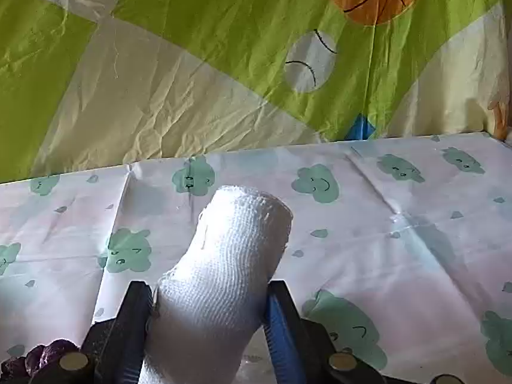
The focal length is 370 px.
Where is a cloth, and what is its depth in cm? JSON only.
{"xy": [212, 298], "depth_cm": 10.0}
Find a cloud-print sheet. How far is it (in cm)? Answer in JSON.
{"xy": [471, 266], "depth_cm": 21.0}
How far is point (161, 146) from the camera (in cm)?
41.7
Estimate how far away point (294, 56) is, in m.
0.363
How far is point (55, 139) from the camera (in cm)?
39.6
